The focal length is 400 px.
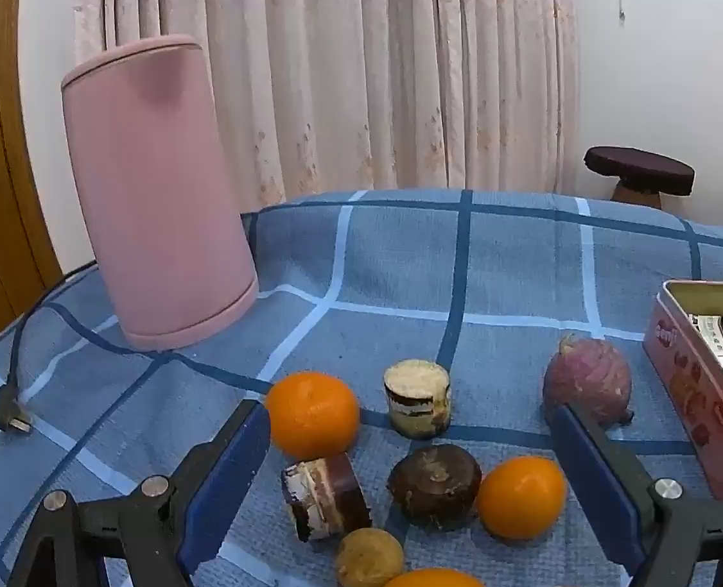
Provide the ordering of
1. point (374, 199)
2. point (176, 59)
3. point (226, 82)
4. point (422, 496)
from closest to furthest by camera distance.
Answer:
point (422, 496) → point (176, 59) → point (374, 199) → point (226, 82)

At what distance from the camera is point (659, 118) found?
1.678 m

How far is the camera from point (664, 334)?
19.5 cm

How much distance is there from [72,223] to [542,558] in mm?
1025

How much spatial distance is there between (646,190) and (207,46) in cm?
196.1

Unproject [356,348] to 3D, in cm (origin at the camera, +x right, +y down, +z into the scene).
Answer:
(-0.4, 3.7, 26.4)

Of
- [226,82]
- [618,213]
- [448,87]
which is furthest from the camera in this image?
[448,87]

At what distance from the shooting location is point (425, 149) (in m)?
1.286

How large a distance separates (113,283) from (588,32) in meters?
2.665

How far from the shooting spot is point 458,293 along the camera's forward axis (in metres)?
0.296

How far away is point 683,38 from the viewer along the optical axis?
1.307 meters

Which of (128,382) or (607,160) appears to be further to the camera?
(607,160)

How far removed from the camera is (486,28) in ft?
4.283

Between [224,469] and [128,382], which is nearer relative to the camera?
[224,469]

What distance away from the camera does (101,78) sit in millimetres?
189

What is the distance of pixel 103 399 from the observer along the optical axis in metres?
0.233

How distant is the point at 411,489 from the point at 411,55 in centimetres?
131.3

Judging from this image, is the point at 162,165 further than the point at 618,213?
No

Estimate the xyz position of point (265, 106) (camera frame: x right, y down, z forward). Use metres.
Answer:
(-0.250, -0.462, 0.891)

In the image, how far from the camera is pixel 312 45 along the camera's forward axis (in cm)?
96.7

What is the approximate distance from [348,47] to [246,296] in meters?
0.983

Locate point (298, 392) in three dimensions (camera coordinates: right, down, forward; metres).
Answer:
(-0.030, 0.047, 0.183)

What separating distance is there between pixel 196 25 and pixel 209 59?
97mm
